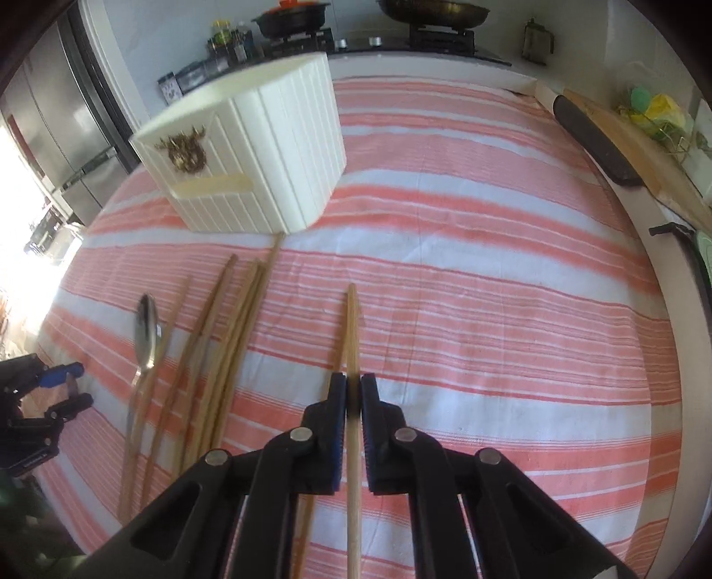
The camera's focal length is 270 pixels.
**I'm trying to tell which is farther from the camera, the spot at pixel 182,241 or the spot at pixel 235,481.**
the spot at pixel 182,241

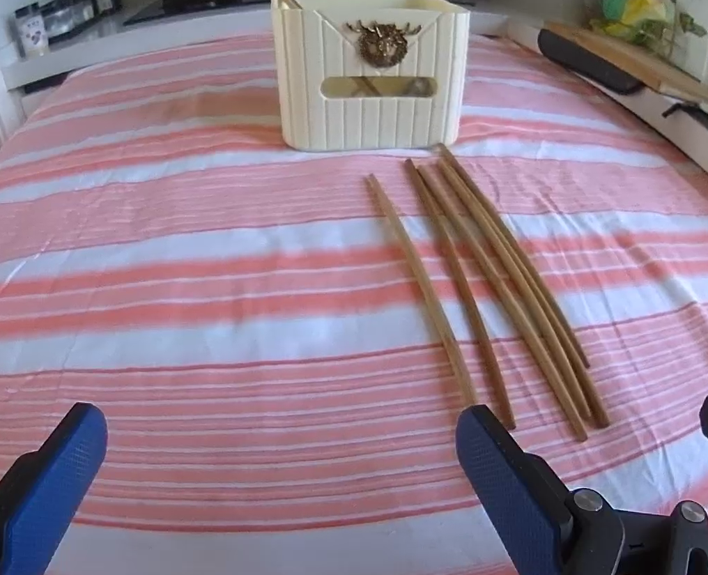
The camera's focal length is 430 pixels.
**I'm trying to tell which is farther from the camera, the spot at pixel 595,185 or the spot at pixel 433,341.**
the spot at pixel 595,185

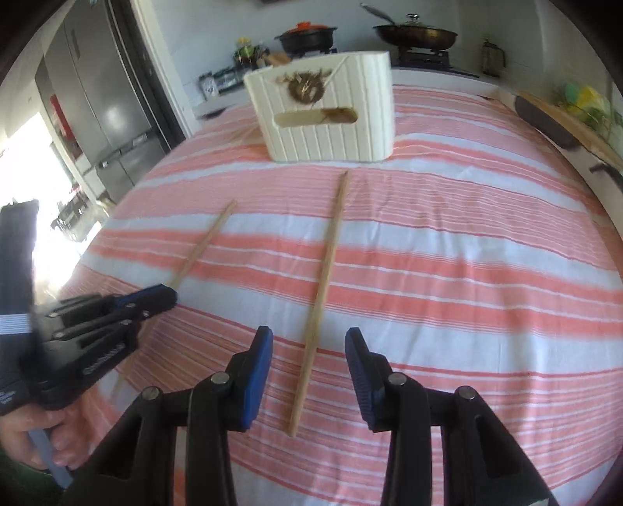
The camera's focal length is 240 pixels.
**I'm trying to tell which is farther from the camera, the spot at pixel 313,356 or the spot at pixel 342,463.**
the spot at pixel 313,356

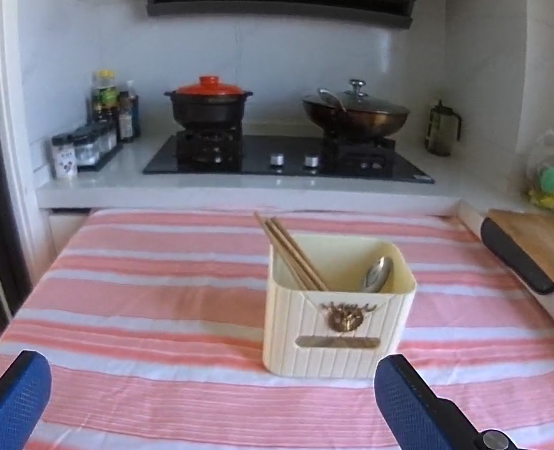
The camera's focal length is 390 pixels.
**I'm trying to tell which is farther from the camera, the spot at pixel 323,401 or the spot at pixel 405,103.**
the spot at pixel 405,103

